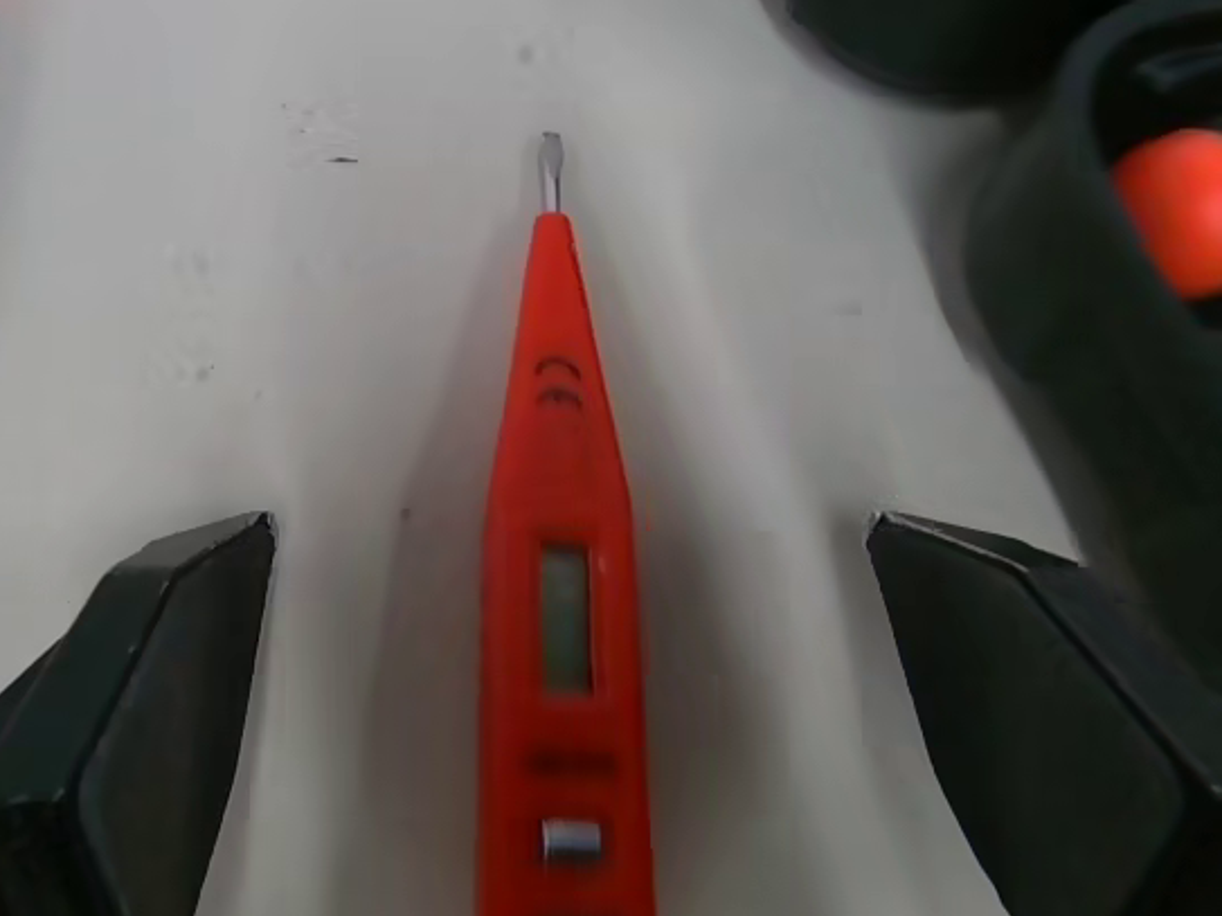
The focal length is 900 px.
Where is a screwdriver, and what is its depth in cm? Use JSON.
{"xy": [563, 831], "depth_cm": 8.2}
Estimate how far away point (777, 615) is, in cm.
10.1
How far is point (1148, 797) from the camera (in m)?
0.060
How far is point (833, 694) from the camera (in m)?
0.099
